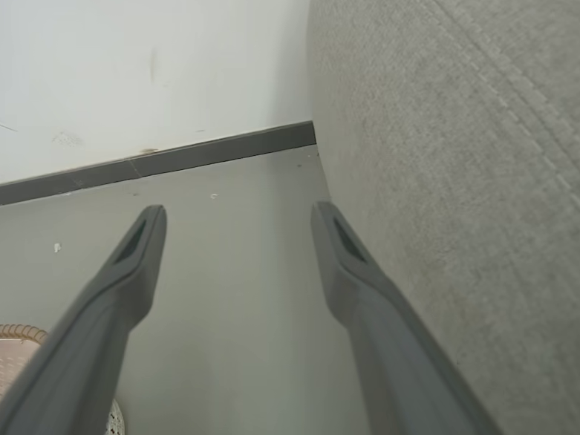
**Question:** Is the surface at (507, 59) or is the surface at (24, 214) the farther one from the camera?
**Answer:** The surface at (24, 214)

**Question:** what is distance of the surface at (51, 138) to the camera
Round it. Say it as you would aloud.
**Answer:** Forty-nine centimetres

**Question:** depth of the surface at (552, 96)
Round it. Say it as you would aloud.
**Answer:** Eleven centimetres

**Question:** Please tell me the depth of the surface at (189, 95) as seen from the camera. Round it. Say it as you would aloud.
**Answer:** Forty-seven centimetres

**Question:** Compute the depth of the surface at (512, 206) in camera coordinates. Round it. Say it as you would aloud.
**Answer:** Twelve centimetres

